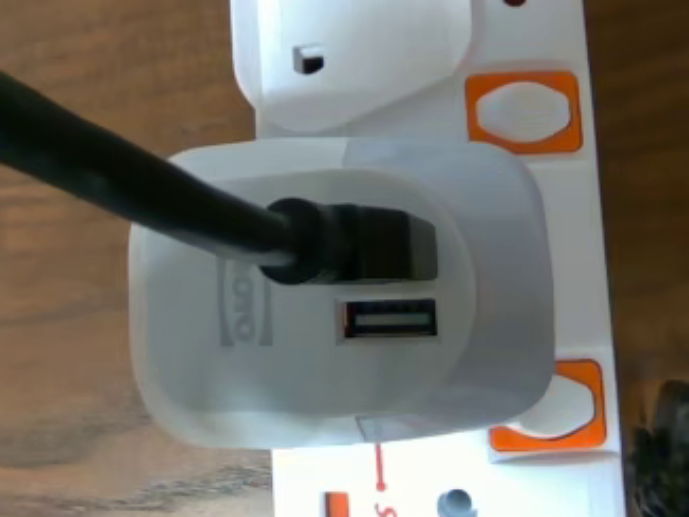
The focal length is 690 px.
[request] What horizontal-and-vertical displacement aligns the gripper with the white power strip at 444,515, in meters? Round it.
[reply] 0.03 m to the right; 0.03 m down
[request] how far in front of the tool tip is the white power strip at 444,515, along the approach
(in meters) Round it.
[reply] roughly 0.02 m
